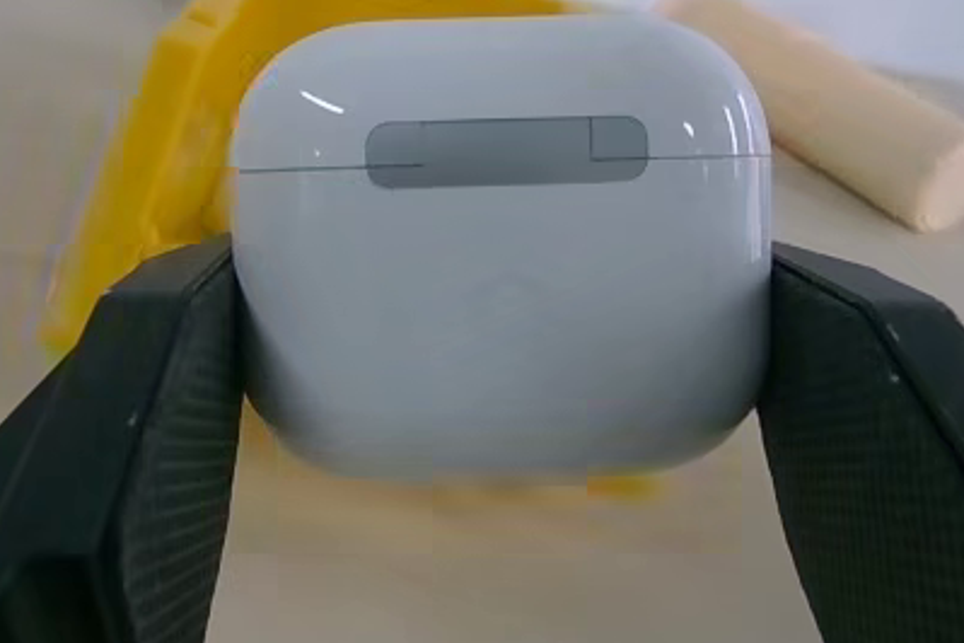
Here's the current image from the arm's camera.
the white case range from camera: 3.4in
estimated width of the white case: 2.0in
